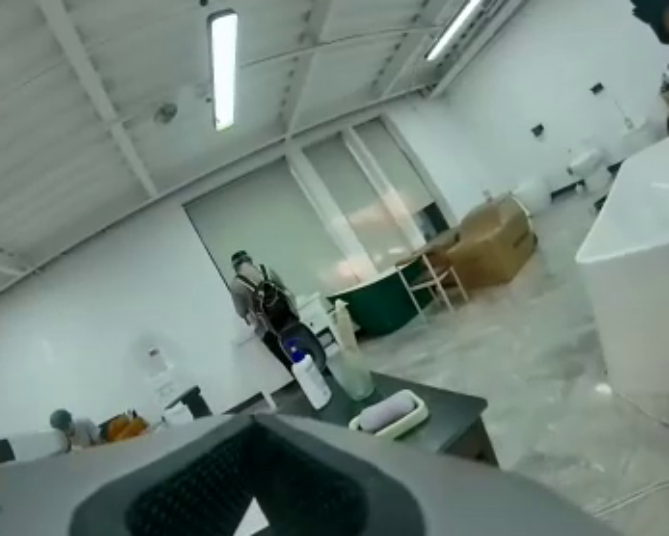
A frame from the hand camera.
1. camera-to-spot at pixel (x=467, y=141) minus camera-to-spot at pixel (x=415, y=407) in feet?
13.6
2. Which has the larger depth value, the spot at pixel (x=482, y=199) or the spot at pixel (x=334, y=33)?
spot at pixel (x=482, y=199)
3. Depth reading at the spot at pixel (x=2, y=295) in feet?
6.5
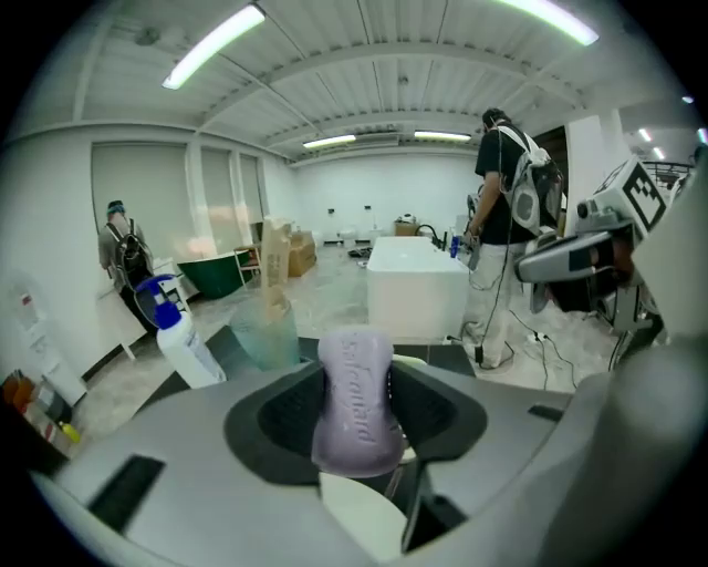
4. Depth reading at the spot at pixel (x=322, y=251) in feet?
12.8
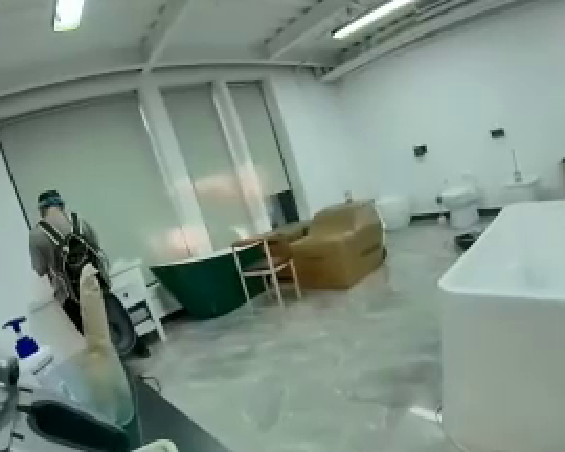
5. Depth reading at the spot at pixel (x=333, y=147) in feet?
15.6
